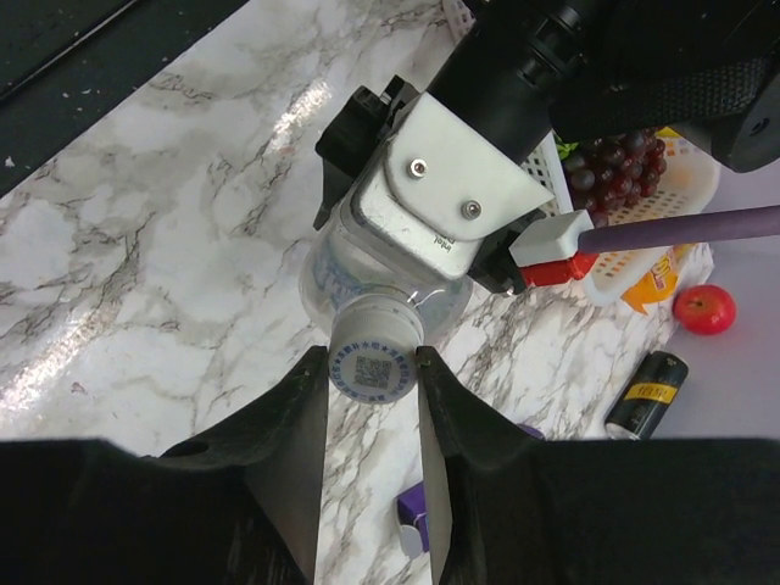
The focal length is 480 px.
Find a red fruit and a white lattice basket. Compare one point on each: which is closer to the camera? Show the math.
Red fruit: at (705, 310), depth ≈ 70.3 cm
White lattice basket: at (689, 182), depth ≈ 54.2 cm
Comparison: 54.2 < 70.3
Closer: white lattice basket
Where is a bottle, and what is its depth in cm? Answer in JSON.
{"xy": [378, 311], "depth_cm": 14.7}
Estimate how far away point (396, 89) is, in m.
0.228
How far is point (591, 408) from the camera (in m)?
0.672
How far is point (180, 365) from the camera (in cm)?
34.9
